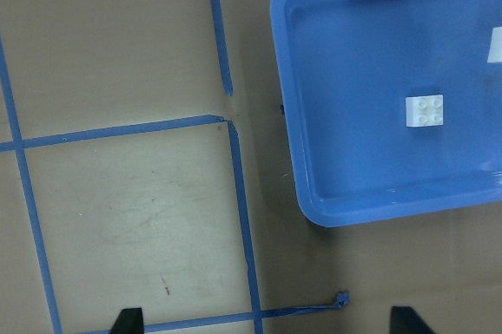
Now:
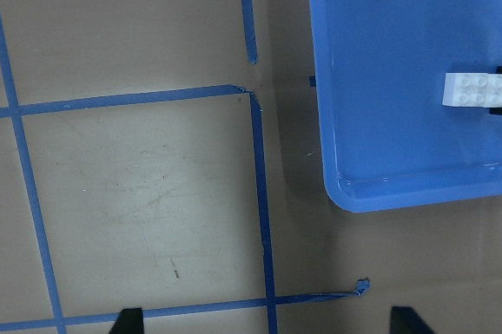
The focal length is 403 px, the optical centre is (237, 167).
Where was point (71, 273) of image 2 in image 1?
[70, 293]
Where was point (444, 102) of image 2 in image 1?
[406, 124]
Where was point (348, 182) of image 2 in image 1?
[321, 199]
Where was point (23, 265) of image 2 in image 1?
[26, 286]
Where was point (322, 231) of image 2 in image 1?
[301, 246]
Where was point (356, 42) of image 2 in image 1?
[321, 73]
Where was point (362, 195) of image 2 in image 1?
[334, 211]
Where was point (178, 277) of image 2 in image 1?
[169, 293]
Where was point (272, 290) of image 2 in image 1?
[257, 304]
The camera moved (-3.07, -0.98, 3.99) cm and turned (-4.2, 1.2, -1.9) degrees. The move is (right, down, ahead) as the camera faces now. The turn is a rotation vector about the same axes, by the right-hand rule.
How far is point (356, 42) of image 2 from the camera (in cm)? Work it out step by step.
In image 1: (321, 73)
Lens distortion: small
With the camera's turn undone = (321, 73) rotated by (4.2, -1.2, 1.9) degrees = (317, 45)
Parallax in x = 317 − 356 = -39 px
Pixels from centre = 317 − 237 = 80 px
Depth = (focal length × move right − pixels from centre × move ahead) / parallax = (403 × (-3.07) − 80 × 3.99) / (-39) = (-1237.21 − 319.2) / (-39) = -1556.41 / (-39) = 39.9 cm
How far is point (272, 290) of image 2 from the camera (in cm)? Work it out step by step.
In image 1: (257, 304)
Lens distortion: small
With the camera's turn undone = (257, 304) rotated by (4.2, -1.2, 1.9) degrees = (244, 272)
Parallax in x = 244 − 272 = -28 px
Pixels from centre = 244 − 237 = 7 px
Depth = (focal length × move right − pixels from centre × move ahead) / parallax = (403 × (-3.07) − 7 × 3.99) / (-28) = (-1237.21 − 27.93) / (-28) = -1265.14 / (-28) = 45.2 cm
